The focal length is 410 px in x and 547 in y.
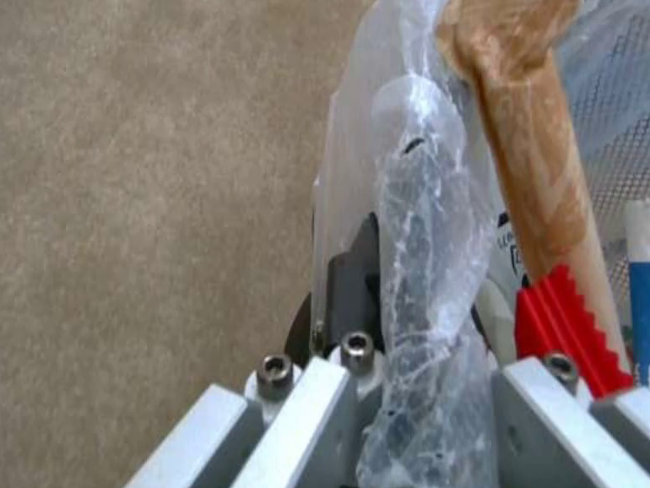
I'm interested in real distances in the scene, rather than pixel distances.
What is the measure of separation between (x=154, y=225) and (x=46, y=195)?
0.127 meters

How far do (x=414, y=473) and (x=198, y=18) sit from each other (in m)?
0.718

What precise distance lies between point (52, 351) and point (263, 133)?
0.308m

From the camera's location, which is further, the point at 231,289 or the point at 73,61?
the point at 73,61

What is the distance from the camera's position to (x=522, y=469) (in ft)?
0.266

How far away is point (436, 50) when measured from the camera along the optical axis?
0.104 m

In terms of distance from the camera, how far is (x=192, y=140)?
557 millimetres

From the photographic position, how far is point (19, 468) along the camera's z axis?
36.0 centimetres

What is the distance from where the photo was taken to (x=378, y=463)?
3.33 inches

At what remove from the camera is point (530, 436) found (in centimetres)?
7.7

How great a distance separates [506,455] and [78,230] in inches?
19.65

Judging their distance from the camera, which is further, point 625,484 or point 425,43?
point 425,43

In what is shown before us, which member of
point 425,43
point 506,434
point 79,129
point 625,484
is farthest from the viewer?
point 79,129

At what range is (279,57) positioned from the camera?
664 millimetres

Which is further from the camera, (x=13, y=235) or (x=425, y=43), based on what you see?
(x=13, y=235)

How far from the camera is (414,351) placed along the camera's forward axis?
0.091 m

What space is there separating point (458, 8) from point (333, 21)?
26.49 inches

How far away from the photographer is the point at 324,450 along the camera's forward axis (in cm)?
7.7

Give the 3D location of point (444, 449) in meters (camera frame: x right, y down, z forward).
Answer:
(0.025, 0.032, 0.085)

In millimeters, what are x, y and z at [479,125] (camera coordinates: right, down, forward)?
(40, -23, 105)

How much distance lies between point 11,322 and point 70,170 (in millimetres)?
156

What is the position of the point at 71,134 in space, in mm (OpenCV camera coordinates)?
(-319, -104, 543)

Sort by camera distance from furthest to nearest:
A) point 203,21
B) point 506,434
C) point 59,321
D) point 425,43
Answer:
point 203,21
point 59,321
point 425,43
point 506,434
